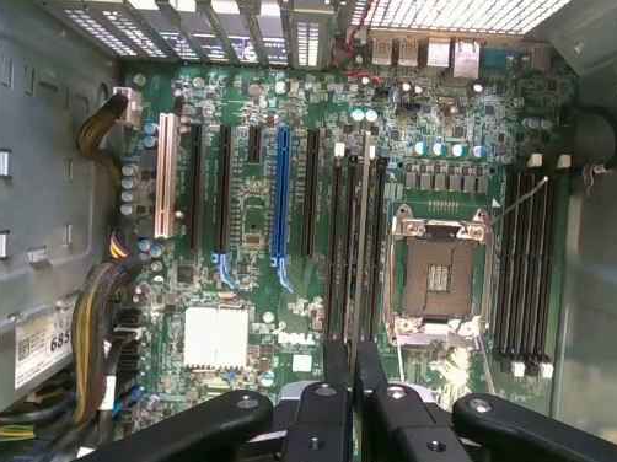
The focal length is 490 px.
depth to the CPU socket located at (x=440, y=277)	0.349 m.
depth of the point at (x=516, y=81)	0.341 m.
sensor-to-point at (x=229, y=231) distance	0.343 m.
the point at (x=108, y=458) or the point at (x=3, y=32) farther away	The point at (x=3, y=32).
